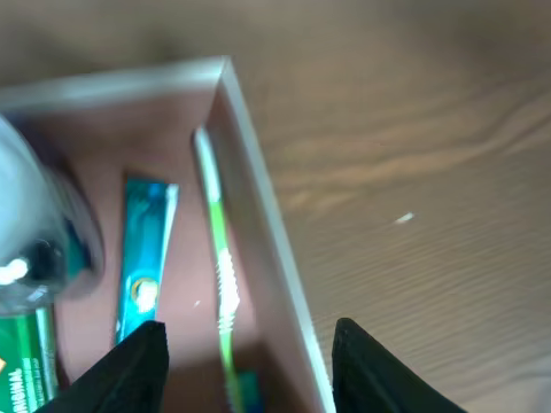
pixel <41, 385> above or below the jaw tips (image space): below
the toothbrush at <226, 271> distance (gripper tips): 151 mm
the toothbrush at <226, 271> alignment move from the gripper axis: left 9 mm, then down 74 mm
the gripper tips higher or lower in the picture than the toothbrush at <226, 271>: lower
